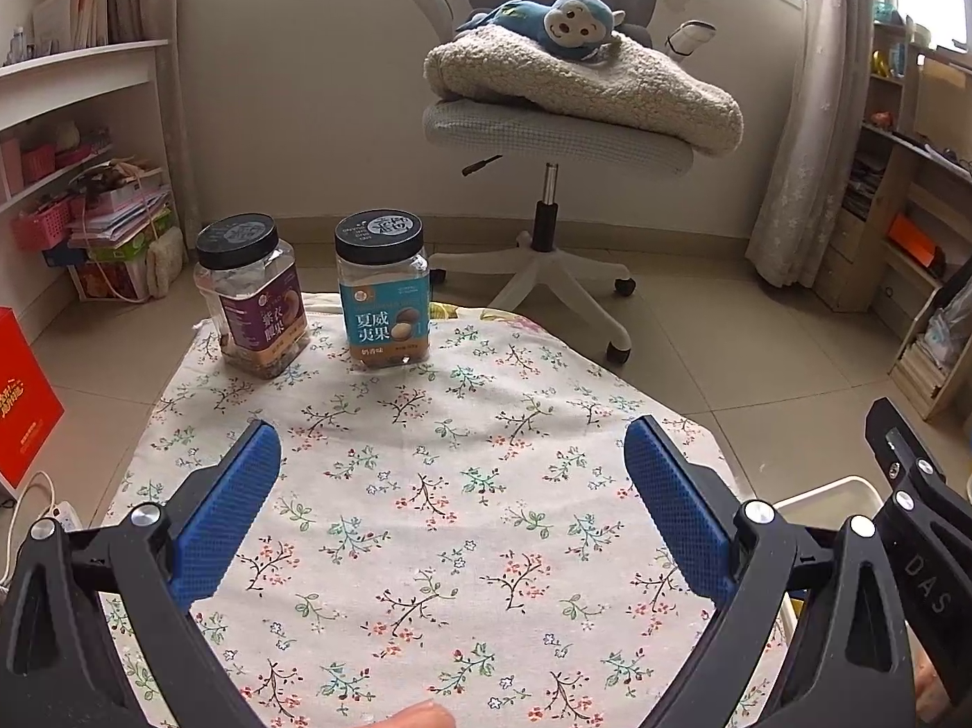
Which has the larger depth value, the purple label at x=257, y=303 or the folded cream fleece blanket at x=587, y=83?

the folded cream fleece blanket

Not the pixel distance, the real one: how far is the blue plush monkey at x=552, y=21 from the teal label at x=384, y=292? No need to be exact.

541 millimeters

Camera distance of the grey office chair? No need to be exact.

613 millimeters

Looking at the picture, what's the actual width of the teal label at x=384, y=292? No need to be exact.

89 millimeters

Camera distance of the blue plush monkey? No need to be exact.

584 millimeters

